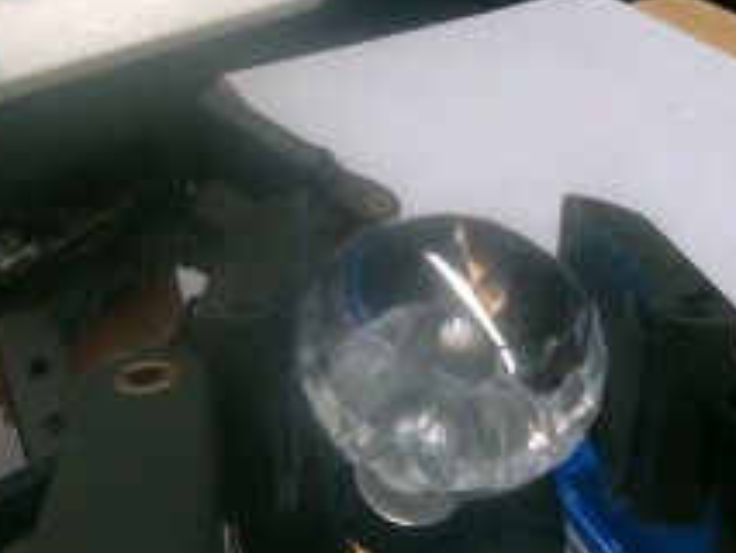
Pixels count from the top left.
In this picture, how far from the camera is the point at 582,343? Roughly 85 millimetres.
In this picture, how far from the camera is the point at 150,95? Roughly 133 millimetres.
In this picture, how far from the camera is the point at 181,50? Roughly 99 millimetres.
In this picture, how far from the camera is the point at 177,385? Roughly 71 millimetres.
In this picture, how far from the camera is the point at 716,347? Roughly 76 millimetres.
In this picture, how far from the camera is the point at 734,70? Roughly 455 millimetres.
